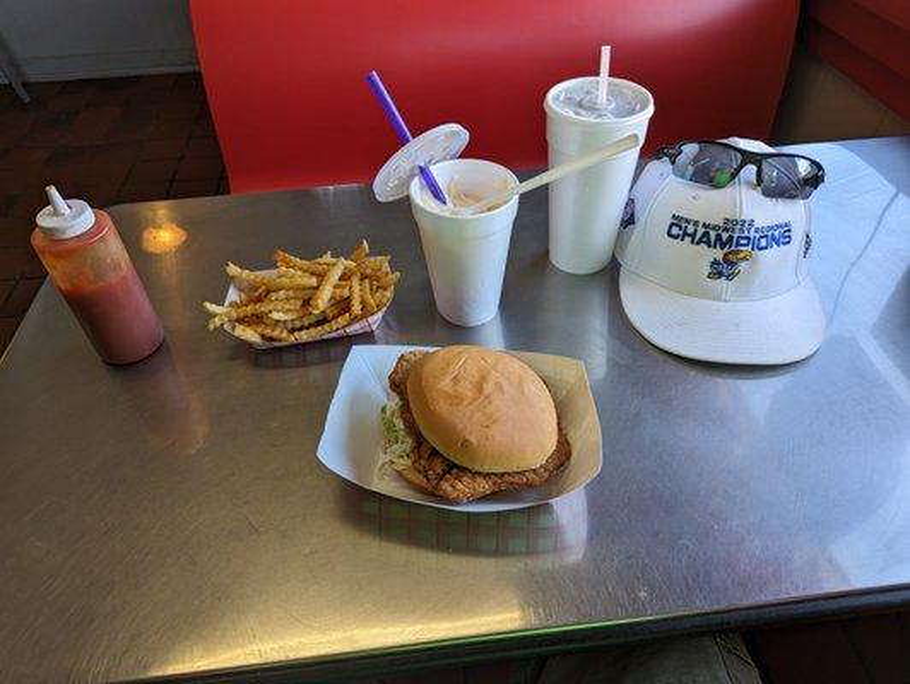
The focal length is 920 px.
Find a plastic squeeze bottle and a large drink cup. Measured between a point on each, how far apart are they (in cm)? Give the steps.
Plastic squeeze bottle: at (96, 279), depth ≈ 70.8 cm
Large drink cup: at (596, 183), depth ≈ 78.2 cm
Offset across the image ≈ 40.4 cm
Depth offset = 78.2 - 70.8 = 7.4 cm
Total distance = √(offset across the image² + depth offset²) = √(40.4² + 7.4²) = 41.1 cm
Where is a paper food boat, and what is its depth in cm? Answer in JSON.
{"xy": [378, 476], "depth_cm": 66.1}
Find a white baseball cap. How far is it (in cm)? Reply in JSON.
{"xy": [719, 269], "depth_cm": 76.8}
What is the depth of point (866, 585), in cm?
60.9
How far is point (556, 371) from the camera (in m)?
0.708
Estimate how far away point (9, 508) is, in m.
0.669
